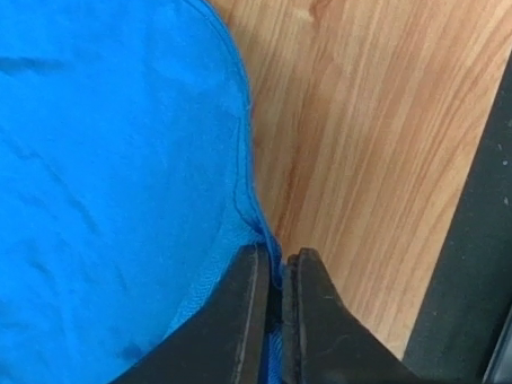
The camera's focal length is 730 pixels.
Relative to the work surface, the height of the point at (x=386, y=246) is 0 cm.
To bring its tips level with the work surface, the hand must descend 18 cm.
